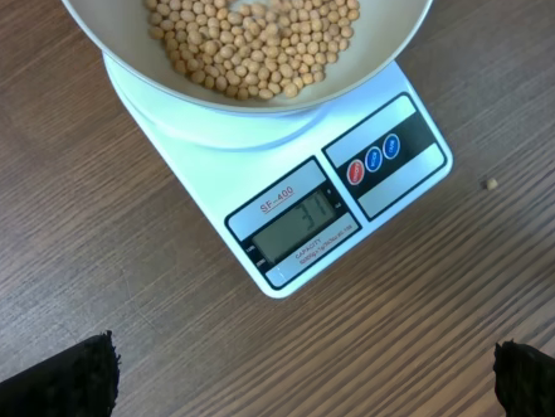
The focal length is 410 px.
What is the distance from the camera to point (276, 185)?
0.25 metres

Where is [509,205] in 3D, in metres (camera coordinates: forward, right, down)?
(0.274, 0.164, -0.002)

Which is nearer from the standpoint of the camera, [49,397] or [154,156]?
[49,397]

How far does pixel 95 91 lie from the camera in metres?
0.27

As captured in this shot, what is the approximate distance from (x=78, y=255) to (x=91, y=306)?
0.107ft

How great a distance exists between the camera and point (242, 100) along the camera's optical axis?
0.22 metres

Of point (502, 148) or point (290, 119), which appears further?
point (502, 148)

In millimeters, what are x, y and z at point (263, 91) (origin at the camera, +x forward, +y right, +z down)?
(222, -7, -63)

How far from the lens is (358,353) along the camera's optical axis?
266 mm

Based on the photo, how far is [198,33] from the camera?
0.22 metres

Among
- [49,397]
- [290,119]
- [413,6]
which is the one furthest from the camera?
[290,119]

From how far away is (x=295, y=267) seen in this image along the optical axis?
25.1cm

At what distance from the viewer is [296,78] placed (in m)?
0.22

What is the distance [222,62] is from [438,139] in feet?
0.47

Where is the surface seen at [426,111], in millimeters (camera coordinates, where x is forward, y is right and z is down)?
(256, 96, -63)

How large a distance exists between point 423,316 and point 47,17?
1.010 ft

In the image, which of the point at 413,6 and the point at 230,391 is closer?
the point at 413,6

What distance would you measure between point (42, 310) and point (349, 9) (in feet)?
0.83

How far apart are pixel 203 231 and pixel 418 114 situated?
15.6 centimetres

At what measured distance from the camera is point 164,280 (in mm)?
262

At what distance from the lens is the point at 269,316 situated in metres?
0.26

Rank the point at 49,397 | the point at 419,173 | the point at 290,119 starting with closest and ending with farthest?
1. the point at 49,397
2. the point at 290,119
3. the point at 419,173

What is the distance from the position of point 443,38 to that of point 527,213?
5.42 inches
